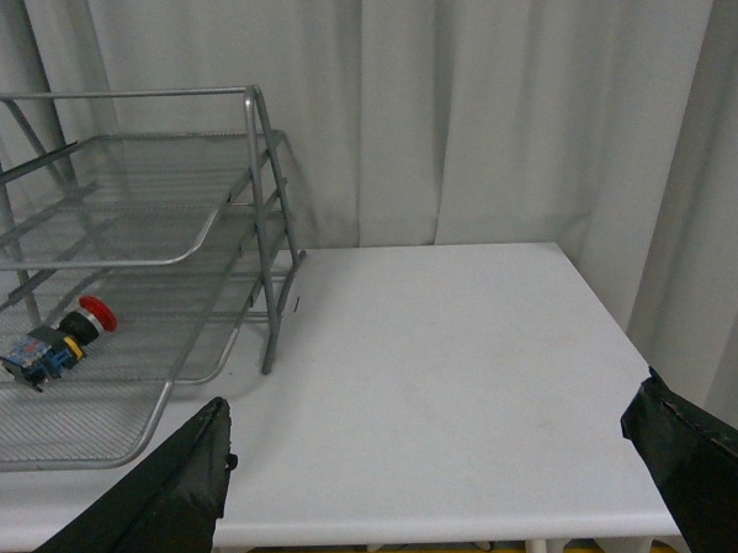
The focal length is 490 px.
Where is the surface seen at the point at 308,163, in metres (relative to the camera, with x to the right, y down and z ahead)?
(-0.084, -0.158, 0.691)

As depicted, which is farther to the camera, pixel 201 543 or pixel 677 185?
pixel 677 185

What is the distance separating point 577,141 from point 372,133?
283mm

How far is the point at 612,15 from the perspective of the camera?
1.958 ft

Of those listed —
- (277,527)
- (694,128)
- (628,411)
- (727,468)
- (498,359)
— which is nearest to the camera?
(727,468)

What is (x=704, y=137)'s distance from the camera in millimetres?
647

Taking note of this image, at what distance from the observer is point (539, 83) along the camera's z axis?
2.084 ft

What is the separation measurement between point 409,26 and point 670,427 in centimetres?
60.9

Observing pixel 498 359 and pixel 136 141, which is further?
pixel 136 141

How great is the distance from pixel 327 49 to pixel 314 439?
0.47 metres

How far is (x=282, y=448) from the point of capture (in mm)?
425

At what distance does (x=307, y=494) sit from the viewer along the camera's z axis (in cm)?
38.4

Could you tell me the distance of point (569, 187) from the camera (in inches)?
28.15

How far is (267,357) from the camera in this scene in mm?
524

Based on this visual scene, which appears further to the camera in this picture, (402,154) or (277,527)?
(402,154)

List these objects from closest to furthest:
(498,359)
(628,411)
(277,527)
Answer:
(628,411) → (277,527) → (498,359)

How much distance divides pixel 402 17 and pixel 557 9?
0.19 meters

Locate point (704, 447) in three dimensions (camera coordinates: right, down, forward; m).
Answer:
(0.055, 0.028, 0.078)

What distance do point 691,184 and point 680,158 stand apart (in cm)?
4.7

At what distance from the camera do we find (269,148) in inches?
23.42

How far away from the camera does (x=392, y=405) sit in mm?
468

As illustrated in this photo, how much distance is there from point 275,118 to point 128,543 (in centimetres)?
64.7

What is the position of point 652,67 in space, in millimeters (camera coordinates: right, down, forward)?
(339, -251, 587)
